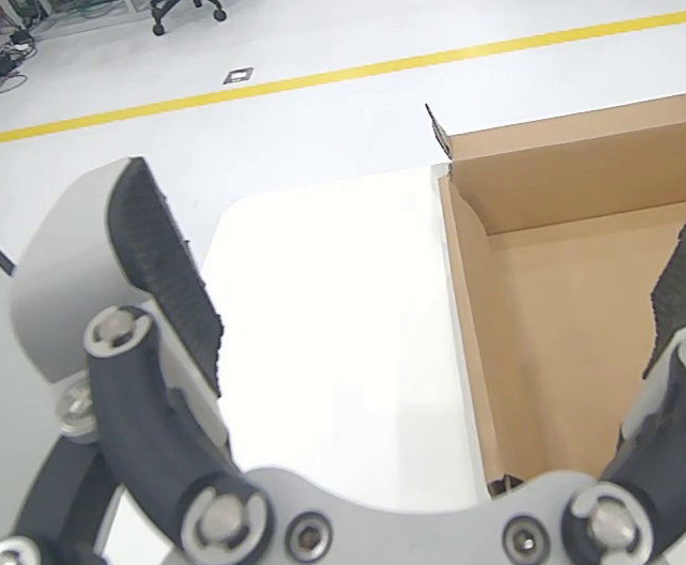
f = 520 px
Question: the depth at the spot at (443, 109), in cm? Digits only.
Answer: 177.3

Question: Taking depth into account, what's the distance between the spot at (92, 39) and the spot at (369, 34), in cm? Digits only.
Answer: 192.1

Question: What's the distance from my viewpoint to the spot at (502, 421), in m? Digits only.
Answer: 0.250

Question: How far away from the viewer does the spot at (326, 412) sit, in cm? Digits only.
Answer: 35.0

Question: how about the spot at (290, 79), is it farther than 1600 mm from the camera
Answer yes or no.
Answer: yes

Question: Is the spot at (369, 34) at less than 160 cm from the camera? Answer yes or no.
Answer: no

